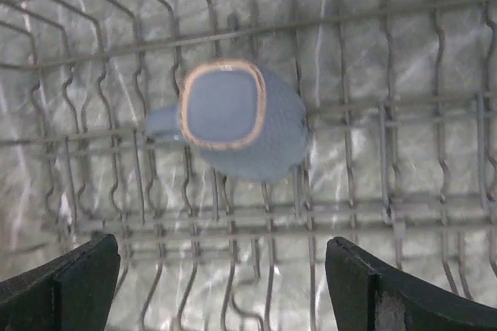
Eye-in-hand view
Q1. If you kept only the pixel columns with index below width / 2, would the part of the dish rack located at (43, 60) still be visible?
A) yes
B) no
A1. A

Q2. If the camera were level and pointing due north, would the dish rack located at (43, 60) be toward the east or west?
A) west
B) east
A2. A

